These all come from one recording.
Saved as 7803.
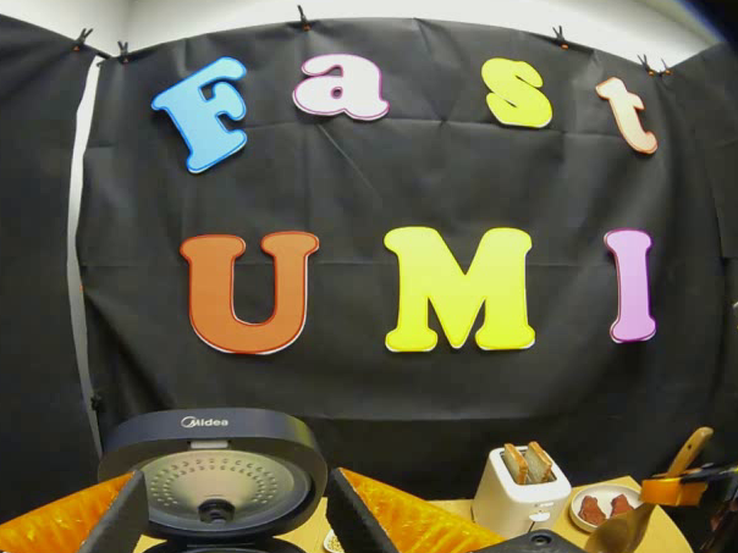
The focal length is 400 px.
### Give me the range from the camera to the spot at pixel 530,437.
About 0.771 m.

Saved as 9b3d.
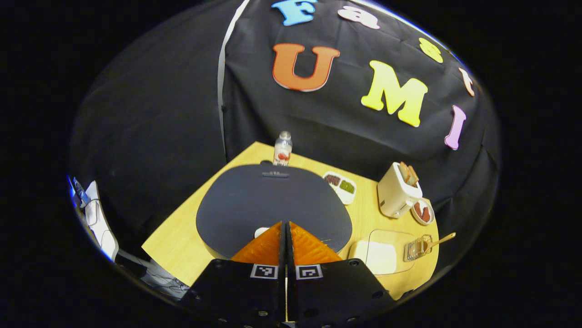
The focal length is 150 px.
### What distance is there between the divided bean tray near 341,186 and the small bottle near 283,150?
About 0.274 m.

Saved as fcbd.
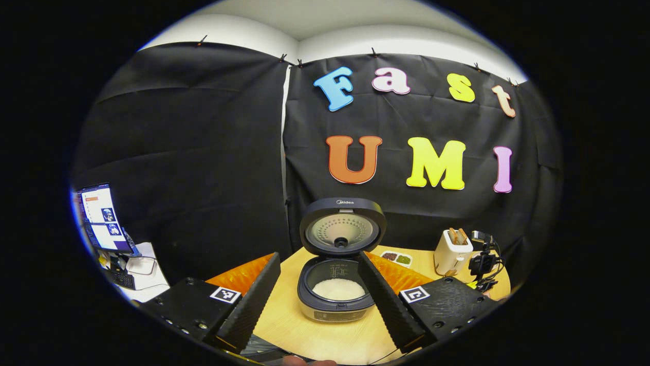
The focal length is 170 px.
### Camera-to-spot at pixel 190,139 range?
About 0.553 m.

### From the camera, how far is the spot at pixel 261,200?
About 0.924 m.

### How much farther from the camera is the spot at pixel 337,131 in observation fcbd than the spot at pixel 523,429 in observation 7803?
0.138 m.

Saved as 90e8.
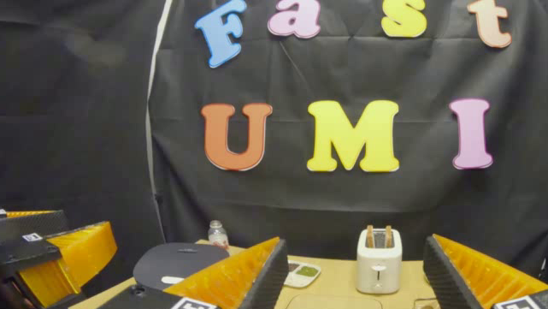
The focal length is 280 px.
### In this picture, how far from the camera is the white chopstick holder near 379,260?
About 0.640 m.

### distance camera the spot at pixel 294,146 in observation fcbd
About 0.988 m.

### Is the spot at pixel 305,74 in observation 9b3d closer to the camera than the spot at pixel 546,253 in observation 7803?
Yes.

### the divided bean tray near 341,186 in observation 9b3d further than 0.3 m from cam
Yes.

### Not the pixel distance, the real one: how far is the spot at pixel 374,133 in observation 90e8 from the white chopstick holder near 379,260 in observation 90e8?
About 0.569 m.

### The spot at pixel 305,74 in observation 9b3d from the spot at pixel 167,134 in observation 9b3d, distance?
About 0.749 m.

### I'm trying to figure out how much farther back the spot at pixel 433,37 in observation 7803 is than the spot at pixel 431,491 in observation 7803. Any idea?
About 0.122 m.

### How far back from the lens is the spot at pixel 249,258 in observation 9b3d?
About 0.078 m.

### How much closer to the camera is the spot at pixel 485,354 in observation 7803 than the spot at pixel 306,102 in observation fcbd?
0.136 m.

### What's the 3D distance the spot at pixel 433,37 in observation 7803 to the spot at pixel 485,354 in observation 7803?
About 0.928 m.

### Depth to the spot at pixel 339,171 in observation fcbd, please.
About 0.927 m.

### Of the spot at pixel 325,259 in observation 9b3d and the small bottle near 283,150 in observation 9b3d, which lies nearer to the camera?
The spot at pixel 325,259 in observation 9b3d.

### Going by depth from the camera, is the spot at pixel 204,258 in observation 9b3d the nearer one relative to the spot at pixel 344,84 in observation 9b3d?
Yes.

